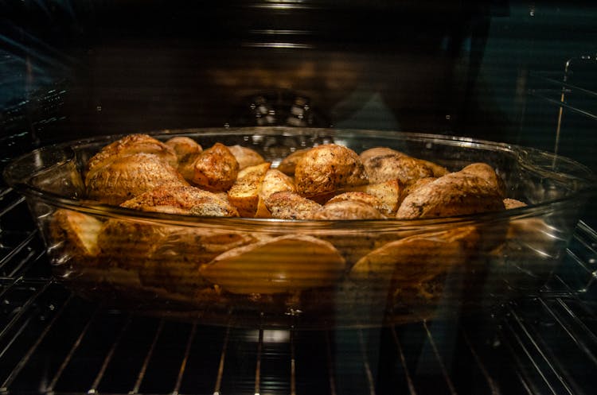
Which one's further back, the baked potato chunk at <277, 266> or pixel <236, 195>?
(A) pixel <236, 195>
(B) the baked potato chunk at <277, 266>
(A) pixel <236, 195>
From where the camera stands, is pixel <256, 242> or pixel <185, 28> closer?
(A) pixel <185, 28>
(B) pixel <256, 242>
(B) pixel <256, 242>
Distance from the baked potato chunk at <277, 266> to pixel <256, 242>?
1.8 cm
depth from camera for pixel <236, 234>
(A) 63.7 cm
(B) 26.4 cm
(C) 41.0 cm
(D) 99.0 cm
(C) 41.0 cm
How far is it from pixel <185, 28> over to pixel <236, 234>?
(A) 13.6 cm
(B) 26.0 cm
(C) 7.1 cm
(B) 26.0 cm
